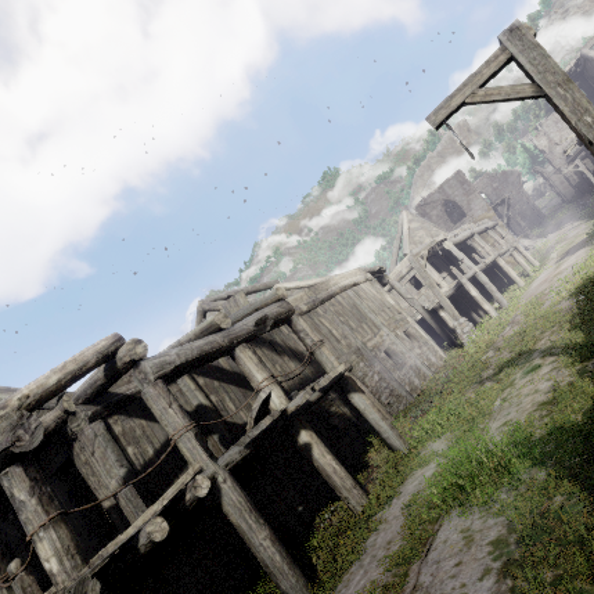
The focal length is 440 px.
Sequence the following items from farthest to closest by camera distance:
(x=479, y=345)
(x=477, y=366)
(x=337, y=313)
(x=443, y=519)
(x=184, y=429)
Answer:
(x=337, y=313) → (x=479, y=345) → (x=477, y=366) → (x=184, y=429) → (x=443, y=519)

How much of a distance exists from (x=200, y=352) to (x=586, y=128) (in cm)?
751

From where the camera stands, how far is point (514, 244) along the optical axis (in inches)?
1223

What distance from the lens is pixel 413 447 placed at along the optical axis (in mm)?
9788

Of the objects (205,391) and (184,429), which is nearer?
(184,429)

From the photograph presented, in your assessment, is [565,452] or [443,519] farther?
[443,519]

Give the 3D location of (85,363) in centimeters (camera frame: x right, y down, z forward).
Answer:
(-356, 115, 803)

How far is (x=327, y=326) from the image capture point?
16.4m

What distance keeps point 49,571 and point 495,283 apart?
31328 millimetres

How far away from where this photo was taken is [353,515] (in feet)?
29.0

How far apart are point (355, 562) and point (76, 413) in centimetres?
641

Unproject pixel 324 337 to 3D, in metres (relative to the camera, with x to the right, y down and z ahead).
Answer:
(1.08, 1.47, 15.87)

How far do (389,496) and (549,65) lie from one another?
7.15 m

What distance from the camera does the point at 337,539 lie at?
828cm

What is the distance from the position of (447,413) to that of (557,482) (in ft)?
17.2

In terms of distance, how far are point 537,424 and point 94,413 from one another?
27.6ft

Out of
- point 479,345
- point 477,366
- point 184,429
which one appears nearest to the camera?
point 184,429

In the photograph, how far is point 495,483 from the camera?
18.3ft

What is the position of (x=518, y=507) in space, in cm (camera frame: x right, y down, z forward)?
(253, 240, 474)

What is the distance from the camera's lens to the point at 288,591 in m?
6.96

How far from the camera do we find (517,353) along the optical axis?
11.2 m

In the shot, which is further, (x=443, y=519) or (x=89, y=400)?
(x=89, y=400)

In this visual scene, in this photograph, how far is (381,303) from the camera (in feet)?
65.5
